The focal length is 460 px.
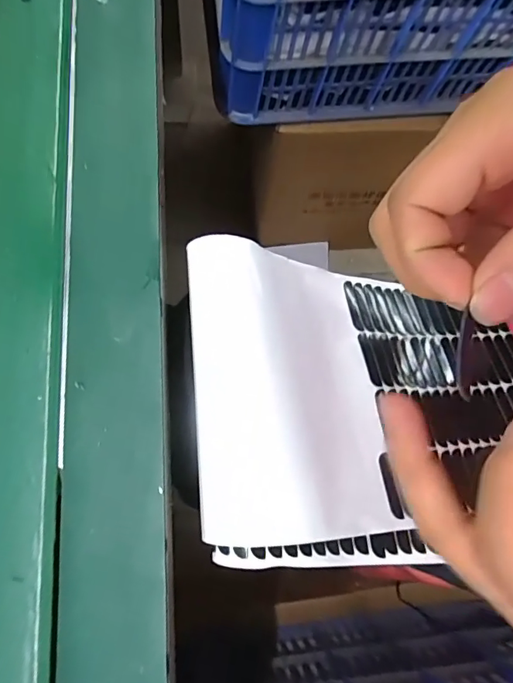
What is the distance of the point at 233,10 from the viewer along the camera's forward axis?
526 mm

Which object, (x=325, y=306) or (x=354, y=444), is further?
(x=325, y=306)

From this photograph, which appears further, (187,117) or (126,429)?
(187,117)

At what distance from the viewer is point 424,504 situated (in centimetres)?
16.7

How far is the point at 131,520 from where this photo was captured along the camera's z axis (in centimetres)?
22.4

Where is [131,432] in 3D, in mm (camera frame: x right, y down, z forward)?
(-67, 48, 237)

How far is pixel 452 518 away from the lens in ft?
0.535

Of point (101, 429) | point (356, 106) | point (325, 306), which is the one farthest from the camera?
point (356, 106)

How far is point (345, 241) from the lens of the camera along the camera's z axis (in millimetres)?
1032

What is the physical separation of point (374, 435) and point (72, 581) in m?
0.182

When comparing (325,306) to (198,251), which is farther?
(325,306)

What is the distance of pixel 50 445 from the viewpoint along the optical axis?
0.774 ft

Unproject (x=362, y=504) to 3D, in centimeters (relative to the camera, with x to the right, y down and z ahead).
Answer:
(5.6, 9.0, 26.3)

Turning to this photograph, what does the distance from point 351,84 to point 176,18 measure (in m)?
0.550

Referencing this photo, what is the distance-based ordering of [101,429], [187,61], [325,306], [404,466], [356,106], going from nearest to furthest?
[404,466], [101,429], [325,306], [356,106], [187,61]

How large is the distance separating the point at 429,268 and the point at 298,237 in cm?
86.7

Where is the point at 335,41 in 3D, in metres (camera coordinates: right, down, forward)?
(0.090, -0.358, 0.573)

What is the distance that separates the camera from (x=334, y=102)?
2.191 feet

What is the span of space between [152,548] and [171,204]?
1.035 m

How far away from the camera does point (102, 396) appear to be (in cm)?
23.7

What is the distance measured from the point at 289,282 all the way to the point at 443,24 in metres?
0.476

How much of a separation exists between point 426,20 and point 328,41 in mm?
110

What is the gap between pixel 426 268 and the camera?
6.57 inches
